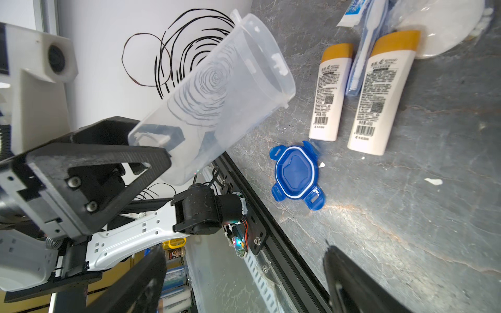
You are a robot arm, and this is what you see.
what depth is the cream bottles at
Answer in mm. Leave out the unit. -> 236
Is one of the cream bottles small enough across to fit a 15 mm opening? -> no
